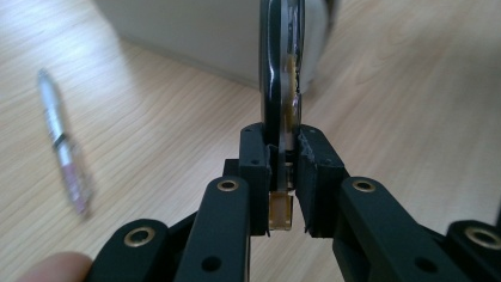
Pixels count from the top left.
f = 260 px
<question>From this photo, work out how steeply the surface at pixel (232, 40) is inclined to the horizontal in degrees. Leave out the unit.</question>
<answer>81</answer>
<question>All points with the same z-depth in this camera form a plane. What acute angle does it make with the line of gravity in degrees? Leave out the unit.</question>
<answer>57</answer>
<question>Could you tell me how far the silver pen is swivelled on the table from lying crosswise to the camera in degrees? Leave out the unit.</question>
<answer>59</answer>
